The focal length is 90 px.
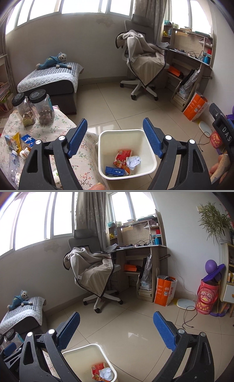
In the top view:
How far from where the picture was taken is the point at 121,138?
408mm

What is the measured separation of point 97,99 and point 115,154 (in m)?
0.663

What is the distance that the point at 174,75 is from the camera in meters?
1.157

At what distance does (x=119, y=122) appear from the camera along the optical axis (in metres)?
0.766

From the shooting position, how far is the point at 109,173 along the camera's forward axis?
34.1cm

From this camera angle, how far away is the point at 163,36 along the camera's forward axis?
1201 millimetres

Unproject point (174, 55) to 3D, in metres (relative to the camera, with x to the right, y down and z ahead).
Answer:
(1.000, -0.700, 1.162)

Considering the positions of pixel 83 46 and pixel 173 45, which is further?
pixel 173 45

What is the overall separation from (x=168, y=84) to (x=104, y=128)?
141.6 centimetres

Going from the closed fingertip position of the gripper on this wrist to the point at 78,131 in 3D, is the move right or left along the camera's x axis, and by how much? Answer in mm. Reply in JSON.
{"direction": "left", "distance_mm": 39}

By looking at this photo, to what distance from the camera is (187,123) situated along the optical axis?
0.775m

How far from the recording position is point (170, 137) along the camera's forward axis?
0.067 metres

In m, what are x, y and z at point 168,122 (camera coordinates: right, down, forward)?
(0.546, 0.269, 0.788)

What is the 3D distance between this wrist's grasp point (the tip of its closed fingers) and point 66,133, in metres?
0.328

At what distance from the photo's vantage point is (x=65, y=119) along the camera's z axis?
42.2 cm

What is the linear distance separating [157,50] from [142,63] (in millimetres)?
387

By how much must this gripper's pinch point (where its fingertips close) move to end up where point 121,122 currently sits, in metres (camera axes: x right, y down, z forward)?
(0.055, 0.189, 0.641)

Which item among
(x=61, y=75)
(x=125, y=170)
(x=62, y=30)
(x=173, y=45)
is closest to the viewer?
(x=125, y=170)

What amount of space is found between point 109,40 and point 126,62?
46.1cm

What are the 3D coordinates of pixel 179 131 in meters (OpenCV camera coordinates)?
(0.642, 0.347, 0.690)

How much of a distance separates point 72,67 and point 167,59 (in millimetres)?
1313

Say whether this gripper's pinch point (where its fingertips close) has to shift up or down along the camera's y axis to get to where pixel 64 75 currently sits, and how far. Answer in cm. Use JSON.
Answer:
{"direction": "up", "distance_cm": 18.7}

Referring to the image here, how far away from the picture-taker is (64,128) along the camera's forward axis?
0.364 m

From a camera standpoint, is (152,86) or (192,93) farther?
(152,86)

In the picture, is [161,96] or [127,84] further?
[127,84]

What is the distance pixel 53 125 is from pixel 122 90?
1.003m

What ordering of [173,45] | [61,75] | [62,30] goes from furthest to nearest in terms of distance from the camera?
[173,45]
[62,30]
[61,75]
